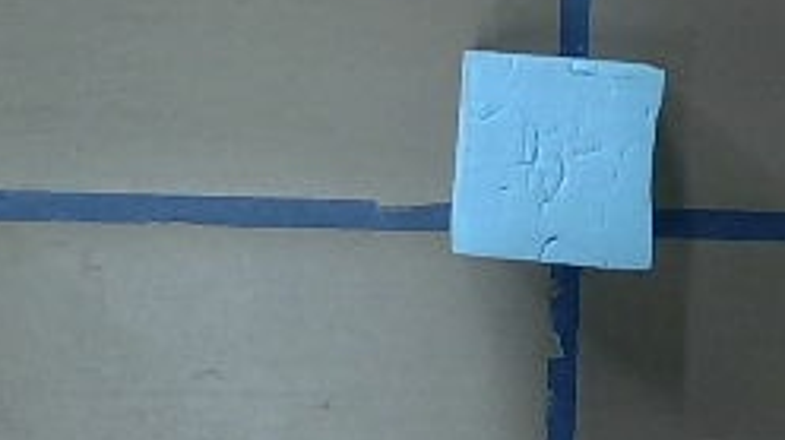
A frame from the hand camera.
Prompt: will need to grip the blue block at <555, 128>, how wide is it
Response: 5.6 centimetres.

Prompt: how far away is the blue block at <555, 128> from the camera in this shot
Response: 42.8 centimetres.

